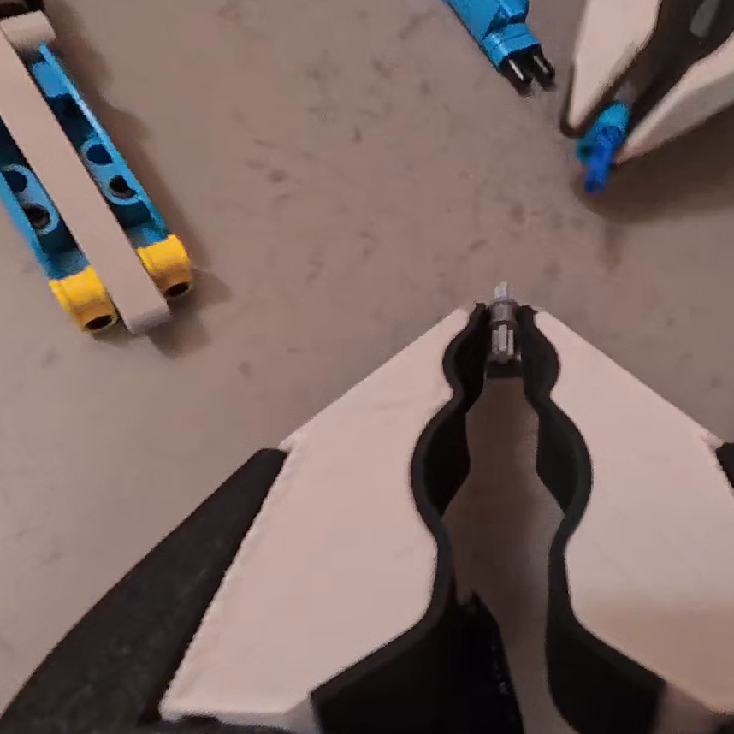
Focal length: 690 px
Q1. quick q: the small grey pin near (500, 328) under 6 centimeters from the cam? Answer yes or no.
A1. no

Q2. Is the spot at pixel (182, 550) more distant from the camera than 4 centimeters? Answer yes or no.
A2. yes

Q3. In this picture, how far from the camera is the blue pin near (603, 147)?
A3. Depth: 15.3 centimeters.

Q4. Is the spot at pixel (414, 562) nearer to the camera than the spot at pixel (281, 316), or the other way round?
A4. That's the spot at pixel (414, 562).

